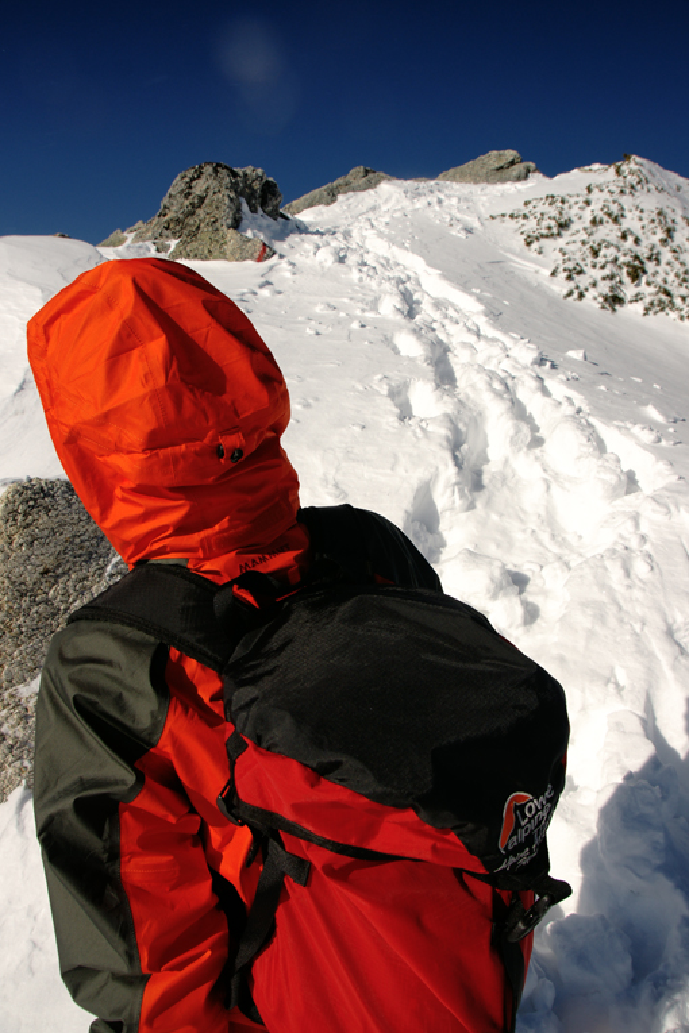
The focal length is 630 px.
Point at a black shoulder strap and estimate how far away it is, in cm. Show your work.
Location: (166, 611)
Endpoints: (107, 589), (235, 640)
Apparent size = sqrt((235 - 107)^2 + (640 - 589)^2) = 138 px
Real size ≈ 12.7 cm
Distance from the camera = focal length * real size / apparent size = 630 * 12.7 / 138 = 58.0 cm
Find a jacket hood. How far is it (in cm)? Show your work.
Location: (165, 412)
Endpoints: (87, 272), (241, 547)
Apparent size = sqrt((241 - 87)^2 + (547 - 272)^2) = 315 px
Real size ≈ 30.1 cm
Distance from the camera = focal length * real size / apparent size = 630 * 30.1 / 315 = 60.2 cm
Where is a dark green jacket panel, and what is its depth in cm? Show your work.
Location: (88, 800)
Endpoints: (92, 1026), (96, 625)
Apparent size = sqrt((96 - 92)^2 + (1026 - 625)^2) = 401 px
Real size ≈ 36.6 cm
Distance from the camera = focal length * real size / apparent size = 630 * 36.6 / 401 = 57.5 cm
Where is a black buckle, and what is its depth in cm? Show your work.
Location: (535, 910)
Endpoints: (505, 937), (565, 882)
Apparent size = sqrt((565 - 505)^2 + (937 - 882)^2) = 81 px
Real size ≈ 6.7 cm
Distance from the camera = focal length * real size / apparent size = 630 * 6.7 / 81 = 52.1 cm
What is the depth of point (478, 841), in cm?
45.6
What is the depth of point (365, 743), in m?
0.457
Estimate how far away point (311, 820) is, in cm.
47.9
